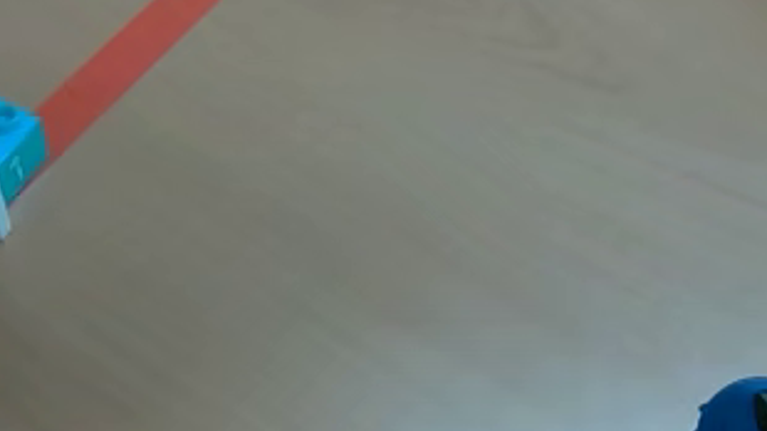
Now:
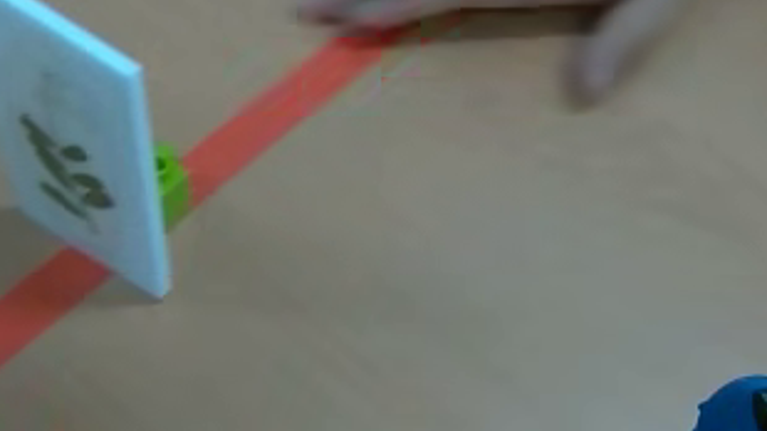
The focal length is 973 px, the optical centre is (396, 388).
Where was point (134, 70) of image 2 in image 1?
moved
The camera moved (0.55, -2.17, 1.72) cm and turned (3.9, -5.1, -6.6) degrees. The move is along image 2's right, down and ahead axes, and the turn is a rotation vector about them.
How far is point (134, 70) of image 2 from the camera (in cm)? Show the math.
In image 1: it moved, so can't triangulate
Estimated depth ≈ 24.9 cm
